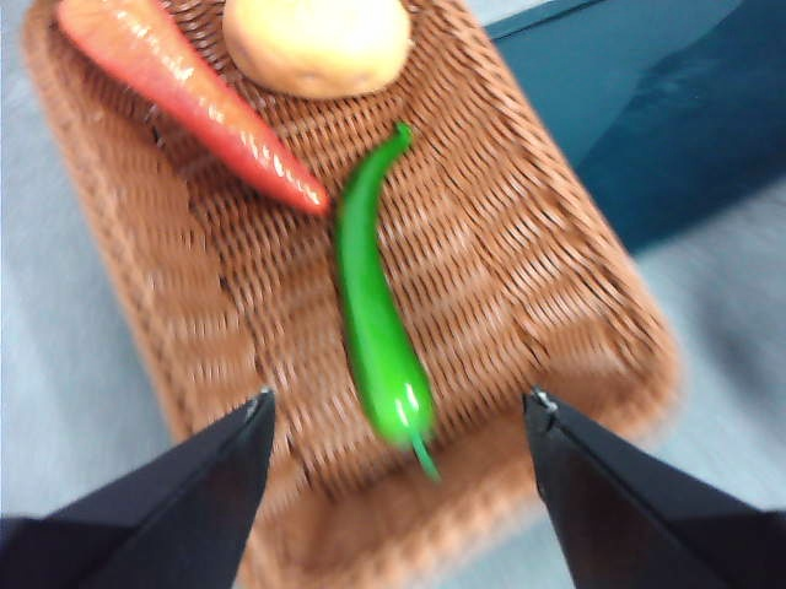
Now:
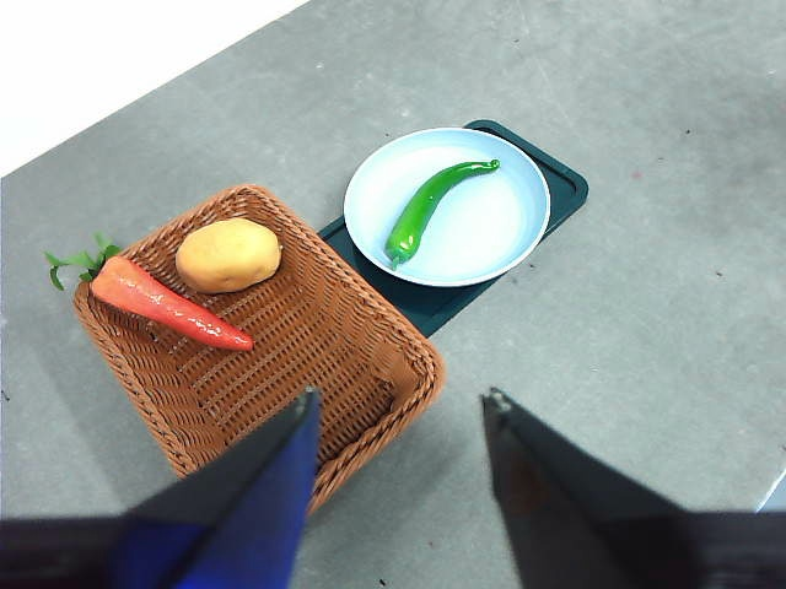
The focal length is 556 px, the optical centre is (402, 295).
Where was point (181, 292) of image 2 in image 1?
[217, 70]
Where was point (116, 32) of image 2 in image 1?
out of view
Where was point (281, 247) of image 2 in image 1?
[411, 43]
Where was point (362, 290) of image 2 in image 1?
[557, 176]
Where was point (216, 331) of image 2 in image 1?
[274, 167]
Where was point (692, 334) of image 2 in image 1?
out of view
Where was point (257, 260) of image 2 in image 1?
[370, 56]
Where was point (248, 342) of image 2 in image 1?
[321, 201]
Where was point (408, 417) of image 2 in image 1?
hidden
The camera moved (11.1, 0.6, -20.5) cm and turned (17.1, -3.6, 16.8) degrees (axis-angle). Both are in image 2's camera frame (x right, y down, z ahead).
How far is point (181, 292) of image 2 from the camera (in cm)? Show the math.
In image 1: (217, 70)
Lens distortion: small
Without the rotation = (217, 70) rotated by (-17.1, 3.6, -16.8) degrees = (235, 299)
Parallax in x = 235 − 181 = 54 px
Pixels from centre = 235 − 402 = -167 px
Depth = (focal length × move right − pixels from centre × move ahead) ÷ parallax = (556 × 11.1 − (-167) × (-20.5)) ÷ 54 = (6171.6 − 3423.5) ÷ 54 = 2748.1 ÷ 54 = 50.9 cm
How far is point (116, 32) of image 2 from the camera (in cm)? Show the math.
In image 1: out of view, so can't triangulate
Estimated depth ≈ 65.3 cm
